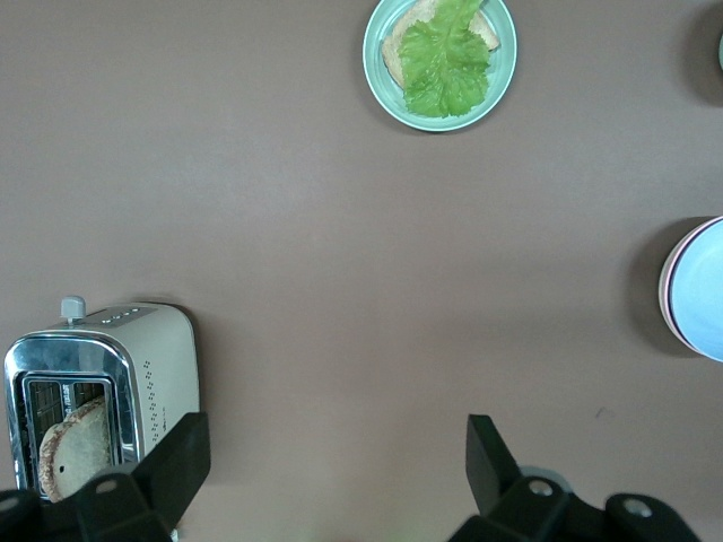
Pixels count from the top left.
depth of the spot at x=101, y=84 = 61.2 cm.
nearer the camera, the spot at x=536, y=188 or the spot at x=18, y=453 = The spot at x=18, y=453.
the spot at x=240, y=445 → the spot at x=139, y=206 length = 39.2 cm.
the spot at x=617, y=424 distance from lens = 64.9 cm.
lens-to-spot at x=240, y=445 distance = 67.9 cm.
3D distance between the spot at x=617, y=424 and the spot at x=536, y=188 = 37.4 cm.
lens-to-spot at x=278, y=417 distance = 67.0 cm.
